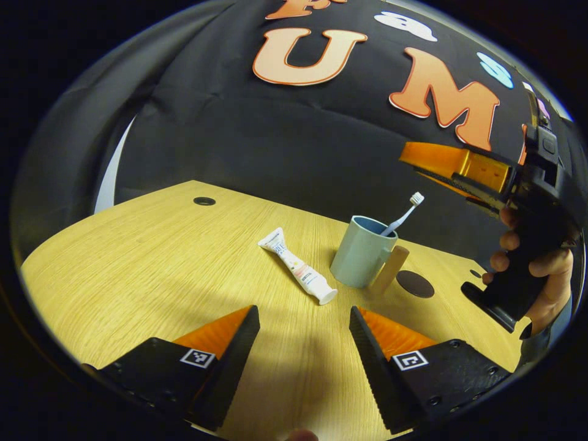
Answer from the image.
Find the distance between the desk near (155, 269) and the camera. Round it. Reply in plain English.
Its depth is about 20 centimetres.
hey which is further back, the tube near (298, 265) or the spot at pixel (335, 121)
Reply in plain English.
Probably the spot at pixel (335, 121).
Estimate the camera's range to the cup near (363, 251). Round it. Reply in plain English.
The cup near (363, 251) sits about 25 centimetres away.
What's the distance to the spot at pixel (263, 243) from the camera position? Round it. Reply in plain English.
Around 32 centimetres.
